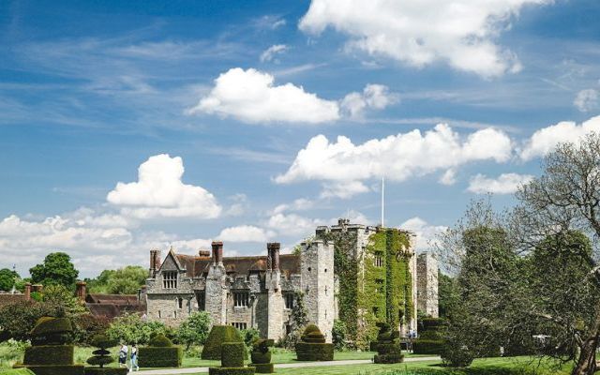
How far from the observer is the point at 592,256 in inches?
1199

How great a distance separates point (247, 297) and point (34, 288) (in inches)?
1237

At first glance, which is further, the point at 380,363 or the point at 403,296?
the point at 403,296

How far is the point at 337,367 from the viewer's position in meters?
36.6

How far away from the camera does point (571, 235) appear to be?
30469mm

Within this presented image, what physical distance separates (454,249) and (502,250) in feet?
7.76

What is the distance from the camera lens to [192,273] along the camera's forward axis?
204 ft

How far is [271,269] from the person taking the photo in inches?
2227

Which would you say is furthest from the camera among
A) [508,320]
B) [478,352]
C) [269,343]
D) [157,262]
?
[157,262]

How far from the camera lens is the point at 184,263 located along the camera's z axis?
204ft

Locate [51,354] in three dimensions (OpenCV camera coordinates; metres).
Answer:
(-10.89, 7.32, 31.92)

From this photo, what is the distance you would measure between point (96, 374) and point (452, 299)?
16348mm

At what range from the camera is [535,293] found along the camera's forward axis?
1163 inches

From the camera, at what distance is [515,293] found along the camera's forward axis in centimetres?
2930

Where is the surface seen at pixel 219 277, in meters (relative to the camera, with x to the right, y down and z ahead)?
(-6.50, 7.33, 59.12)

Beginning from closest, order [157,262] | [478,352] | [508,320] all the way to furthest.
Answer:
[508,320] → [478,352] → [157,262]

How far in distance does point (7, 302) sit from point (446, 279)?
177ft

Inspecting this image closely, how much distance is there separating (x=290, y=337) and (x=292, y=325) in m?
0.90

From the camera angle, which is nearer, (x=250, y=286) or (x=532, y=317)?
(x=532, y=317)

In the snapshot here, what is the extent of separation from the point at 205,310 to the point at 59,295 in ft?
40.0

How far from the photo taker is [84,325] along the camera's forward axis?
57.3 m

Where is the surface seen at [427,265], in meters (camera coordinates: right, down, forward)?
(11.61, 7.16, 66.69)

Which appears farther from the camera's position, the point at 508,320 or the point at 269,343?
the point at 269,343
